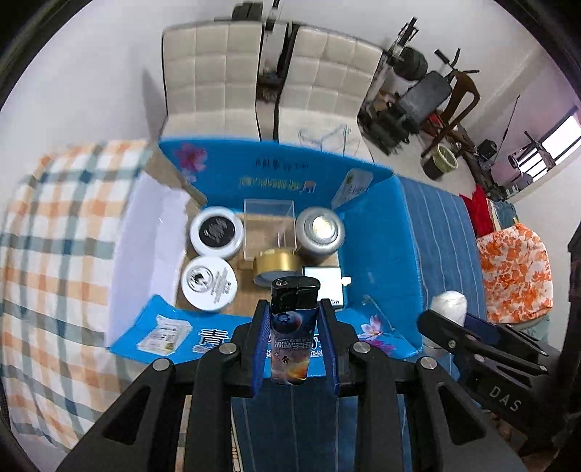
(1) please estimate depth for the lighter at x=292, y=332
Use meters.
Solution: 0.108 meters
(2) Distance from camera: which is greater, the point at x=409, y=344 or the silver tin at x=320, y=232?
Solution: the silver tin at x=320, y=232
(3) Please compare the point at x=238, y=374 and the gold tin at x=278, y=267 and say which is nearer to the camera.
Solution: the point at x=238, y=374
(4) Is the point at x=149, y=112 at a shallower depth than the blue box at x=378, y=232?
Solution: no
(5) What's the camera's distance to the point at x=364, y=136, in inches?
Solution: 61.0 inches
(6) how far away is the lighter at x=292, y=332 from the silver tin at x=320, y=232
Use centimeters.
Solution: 18.6 centimeters
